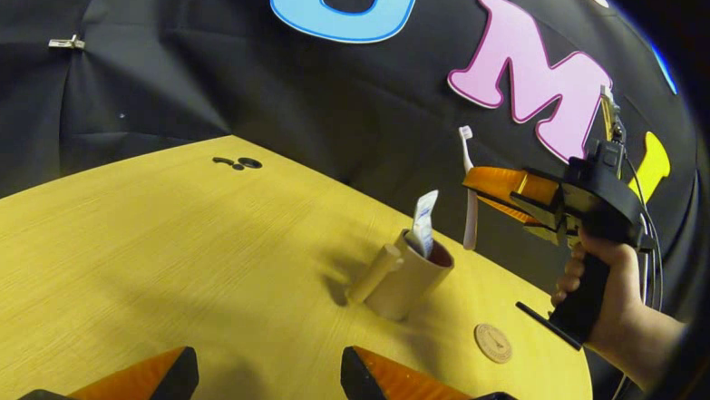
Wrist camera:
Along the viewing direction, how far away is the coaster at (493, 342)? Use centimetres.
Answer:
Roughly 37.0 cm.
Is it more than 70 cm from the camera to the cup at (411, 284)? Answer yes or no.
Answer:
no
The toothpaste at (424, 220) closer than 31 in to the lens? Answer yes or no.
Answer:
yes
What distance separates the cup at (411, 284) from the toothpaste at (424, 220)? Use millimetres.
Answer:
Somewhere around 80 mm.
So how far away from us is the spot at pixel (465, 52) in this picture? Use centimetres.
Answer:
It's 46.7 cm away.
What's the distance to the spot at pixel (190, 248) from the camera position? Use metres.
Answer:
I'd say 0.277 m.
